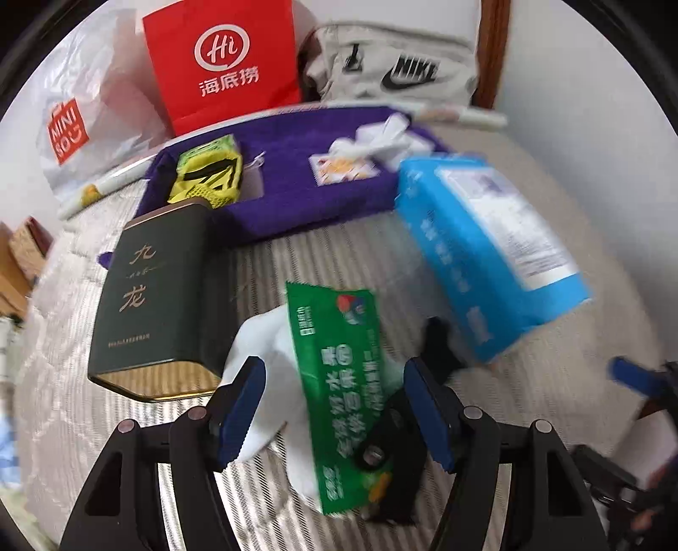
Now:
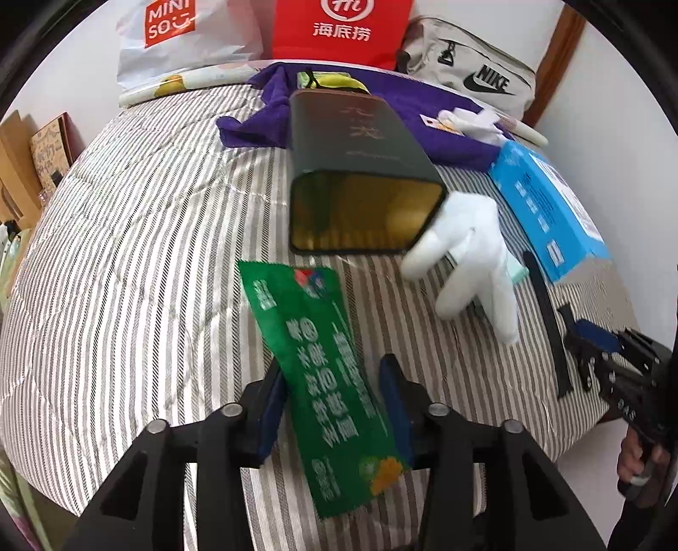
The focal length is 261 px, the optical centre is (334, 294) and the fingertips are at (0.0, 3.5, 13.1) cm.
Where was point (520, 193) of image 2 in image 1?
[427, 236]
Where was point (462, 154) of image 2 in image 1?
[341, 206]
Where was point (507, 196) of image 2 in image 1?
[417, 238]
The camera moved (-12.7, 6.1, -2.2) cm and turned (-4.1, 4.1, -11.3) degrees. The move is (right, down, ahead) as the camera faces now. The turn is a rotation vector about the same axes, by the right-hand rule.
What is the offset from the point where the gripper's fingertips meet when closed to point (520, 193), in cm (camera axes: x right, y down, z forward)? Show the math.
Match in image 1: (427, 236)
Lens distortion: too large to triangulate
Estimated depth ≈ 20.4 cm
Right of the camera ≈ 19.1 cm
Down from the camera ≈ -10.4 cm
Offset = (right, down, depth) - fingertips = (19.1, -10.4, 20.4) - (0.0, 3.5, 13.1) = (19.1, -13.9, 7.3) cm
Would closing now pinch that exact spot? no
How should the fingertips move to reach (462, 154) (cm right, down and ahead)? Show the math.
Match in image 1: (341, 206)
Lens distortion: too large to triangulate
Estimated depth ≈ 21.9 cm
Right of the camera ≈ 13.3 cm
Down from the camera ≈ -14.5 cm
Offset = (right, down, depth) - fingertips = (13.3, -14.5, 21.9) - (0.0, 3.5, 13.1) = (13.3, -18.0, 8.8) cm
Would closing now pinch that exact spot? no
